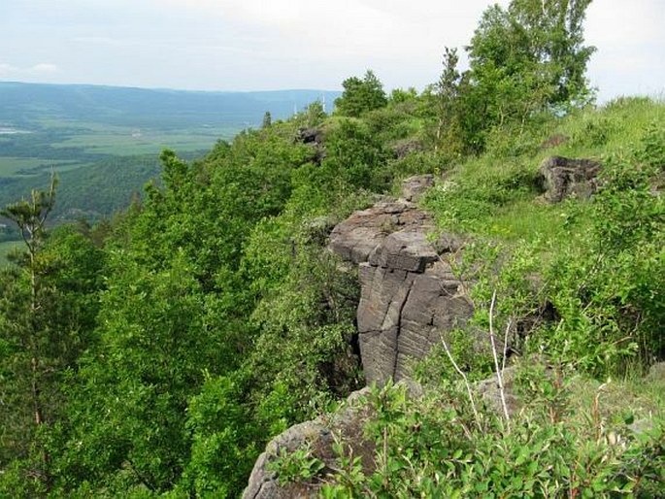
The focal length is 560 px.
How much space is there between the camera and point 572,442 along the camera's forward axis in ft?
13.0

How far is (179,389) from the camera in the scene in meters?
17.2

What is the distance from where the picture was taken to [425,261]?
14656mm

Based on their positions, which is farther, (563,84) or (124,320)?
(563,84)

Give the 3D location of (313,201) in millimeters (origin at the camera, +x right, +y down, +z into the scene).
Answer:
(-982, -2430, 28406)

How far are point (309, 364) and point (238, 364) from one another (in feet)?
14.0

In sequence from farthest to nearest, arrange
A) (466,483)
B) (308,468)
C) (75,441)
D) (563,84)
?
(563,84), (75,441), (308,468), (466,483)

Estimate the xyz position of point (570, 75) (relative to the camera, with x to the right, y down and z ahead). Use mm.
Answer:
(18548, -13589, 43812)

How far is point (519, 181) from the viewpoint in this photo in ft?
60.2

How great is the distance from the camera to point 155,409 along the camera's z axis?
1595 centimetres

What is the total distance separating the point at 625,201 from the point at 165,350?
1374cm

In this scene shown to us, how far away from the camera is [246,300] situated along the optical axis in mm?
24422

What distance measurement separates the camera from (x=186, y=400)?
16906 millimetres

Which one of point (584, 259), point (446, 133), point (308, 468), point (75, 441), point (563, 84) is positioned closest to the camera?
point (308, 468)

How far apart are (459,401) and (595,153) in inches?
607

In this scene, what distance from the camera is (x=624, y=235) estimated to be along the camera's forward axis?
27.1ft

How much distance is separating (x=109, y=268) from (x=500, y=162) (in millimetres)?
22063

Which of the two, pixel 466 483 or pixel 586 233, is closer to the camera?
pixel 466 483

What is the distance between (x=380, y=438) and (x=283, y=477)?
0.96 m

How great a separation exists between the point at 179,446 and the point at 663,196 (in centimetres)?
1358

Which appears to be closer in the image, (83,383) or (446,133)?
(83,383)

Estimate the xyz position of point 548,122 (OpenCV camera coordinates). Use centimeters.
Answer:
(968, -567, 2512)

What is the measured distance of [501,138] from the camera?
23594mm
